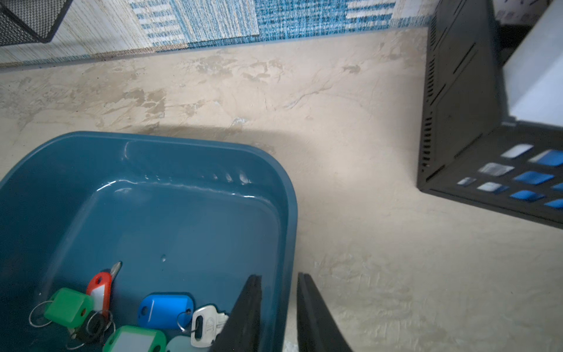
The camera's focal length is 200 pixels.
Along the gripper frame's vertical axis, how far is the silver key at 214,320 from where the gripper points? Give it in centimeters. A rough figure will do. Down 8cm
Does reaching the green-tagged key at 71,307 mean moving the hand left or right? Left
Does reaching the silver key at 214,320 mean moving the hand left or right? Left
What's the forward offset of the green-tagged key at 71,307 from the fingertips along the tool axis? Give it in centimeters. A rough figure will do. About 4cm
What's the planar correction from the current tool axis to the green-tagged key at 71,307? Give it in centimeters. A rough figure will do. Left 17cm, down 8cm
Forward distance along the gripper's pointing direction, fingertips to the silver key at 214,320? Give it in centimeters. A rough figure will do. About 3cm
